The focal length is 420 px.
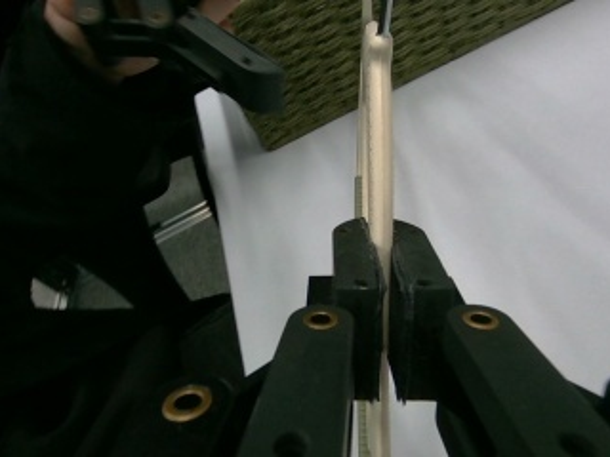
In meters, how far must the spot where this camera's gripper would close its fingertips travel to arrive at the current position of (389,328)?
0.028

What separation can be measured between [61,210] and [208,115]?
7.48 inches

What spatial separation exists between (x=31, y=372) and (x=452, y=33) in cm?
41.5

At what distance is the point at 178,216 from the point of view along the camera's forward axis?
157.3 cm

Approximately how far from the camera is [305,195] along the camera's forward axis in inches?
12.57

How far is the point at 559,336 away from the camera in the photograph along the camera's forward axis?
184mm

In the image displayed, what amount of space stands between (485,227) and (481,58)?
0.606 feet

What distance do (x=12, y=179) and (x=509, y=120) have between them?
14.06 inches

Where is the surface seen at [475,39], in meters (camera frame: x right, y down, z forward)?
(0.147, -0.164, 0.345)

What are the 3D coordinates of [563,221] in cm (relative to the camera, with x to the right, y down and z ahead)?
(14.5, -0.4, 22.0)

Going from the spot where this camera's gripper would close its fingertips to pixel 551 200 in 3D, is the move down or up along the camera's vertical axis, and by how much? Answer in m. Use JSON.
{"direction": "up", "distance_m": 0.025}

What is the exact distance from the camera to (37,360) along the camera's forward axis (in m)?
0.312

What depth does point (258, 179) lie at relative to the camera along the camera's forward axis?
0.356m

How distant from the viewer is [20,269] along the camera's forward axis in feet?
1.168

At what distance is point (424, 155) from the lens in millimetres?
296

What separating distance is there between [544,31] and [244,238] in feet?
0.992

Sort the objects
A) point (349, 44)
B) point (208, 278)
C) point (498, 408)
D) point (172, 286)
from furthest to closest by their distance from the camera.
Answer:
1. point (208, 278)
2. point (172, 286)
3. point (349, 44)
4. point (498, 408)

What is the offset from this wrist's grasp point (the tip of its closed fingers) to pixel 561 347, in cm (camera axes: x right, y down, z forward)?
(10.0, 4.6, 7.0)

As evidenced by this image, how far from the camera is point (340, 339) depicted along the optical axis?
0.067 m

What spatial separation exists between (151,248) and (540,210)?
42.5cm

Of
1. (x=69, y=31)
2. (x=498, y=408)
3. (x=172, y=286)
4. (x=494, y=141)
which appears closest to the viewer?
(x=498, y=408)

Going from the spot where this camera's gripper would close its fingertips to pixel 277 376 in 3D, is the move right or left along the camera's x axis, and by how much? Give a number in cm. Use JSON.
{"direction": "left", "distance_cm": 2.2}

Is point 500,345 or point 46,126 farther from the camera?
point 46,126

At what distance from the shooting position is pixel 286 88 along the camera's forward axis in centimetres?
33.8

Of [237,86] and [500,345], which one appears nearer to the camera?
[500,345]

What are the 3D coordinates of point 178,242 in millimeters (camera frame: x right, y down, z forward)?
(-439, 50, 1485)

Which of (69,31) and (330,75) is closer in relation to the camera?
(69,31)
